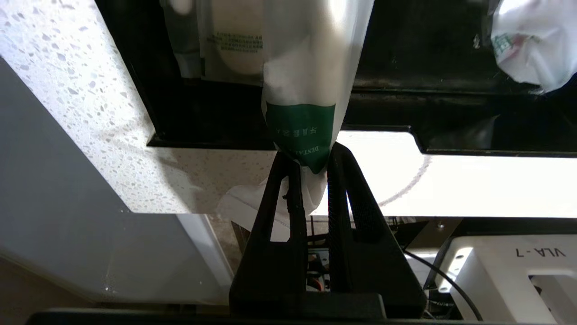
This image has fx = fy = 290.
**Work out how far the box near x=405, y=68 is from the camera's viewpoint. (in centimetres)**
15.6 cm

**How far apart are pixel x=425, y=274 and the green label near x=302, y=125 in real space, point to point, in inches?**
16.8 in

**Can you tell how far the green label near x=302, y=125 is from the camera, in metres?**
0.103 m

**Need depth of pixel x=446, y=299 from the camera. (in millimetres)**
489 mm

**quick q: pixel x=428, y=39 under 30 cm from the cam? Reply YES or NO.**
YES

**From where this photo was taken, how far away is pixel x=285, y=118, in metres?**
0.102 m

